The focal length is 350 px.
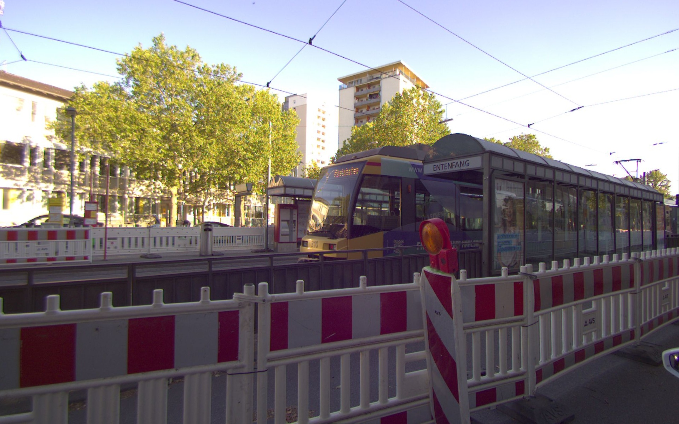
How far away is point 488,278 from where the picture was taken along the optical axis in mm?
6663

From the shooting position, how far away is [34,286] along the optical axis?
7.22 meters

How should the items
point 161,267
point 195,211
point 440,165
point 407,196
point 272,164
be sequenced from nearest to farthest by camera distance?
point 440,165
point 407,196
point 161,267
point 272,164
point 195,211

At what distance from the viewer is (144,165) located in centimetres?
3117

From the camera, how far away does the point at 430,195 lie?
8.96 metres

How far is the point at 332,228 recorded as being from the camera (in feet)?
25.4

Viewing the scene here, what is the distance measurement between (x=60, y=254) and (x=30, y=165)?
95.4 ft

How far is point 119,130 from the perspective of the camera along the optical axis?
85.7ft

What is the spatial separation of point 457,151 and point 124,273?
871 centimetres

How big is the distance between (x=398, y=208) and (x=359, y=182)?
2.52 metres

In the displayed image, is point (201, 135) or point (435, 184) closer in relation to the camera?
point (435, 184)

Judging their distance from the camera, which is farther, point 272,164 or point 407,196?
point 272,164

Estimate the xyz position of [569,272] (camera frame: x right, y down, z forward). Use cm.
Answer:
(208, 51, 319)

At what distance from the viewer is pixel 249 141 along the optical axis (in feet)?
110

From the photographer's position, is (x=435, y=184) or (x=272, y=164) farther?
(x=272, y=164)

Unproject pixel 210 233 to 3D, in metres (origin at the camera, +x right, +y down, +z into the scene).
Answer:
(-5.16, 0.71, 13.72)

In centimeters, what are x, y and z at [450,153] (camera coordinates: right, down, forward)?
(228, -122, 731)

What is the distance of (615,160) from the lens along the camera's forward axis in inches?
901

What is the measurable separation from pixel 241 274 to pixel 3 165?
32.7 meters

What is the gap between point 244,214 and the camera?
175ft

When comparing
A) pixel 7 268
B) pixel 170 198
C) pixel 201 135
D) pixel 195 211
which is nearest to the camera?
pixel 7 268

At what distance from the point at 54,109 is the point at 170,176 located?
12.7 m

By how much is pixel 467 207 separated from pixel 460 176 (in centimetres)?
146
